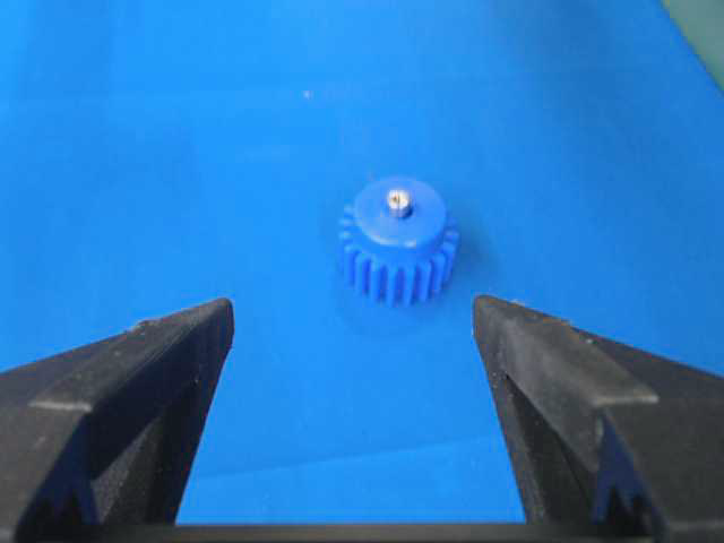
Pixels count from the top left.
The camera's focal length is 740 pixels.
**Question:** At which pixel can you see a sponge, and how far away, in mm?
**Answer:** The camera can't see the sponge from here.

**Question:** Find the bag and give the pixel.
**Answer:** I can't spot any bag.

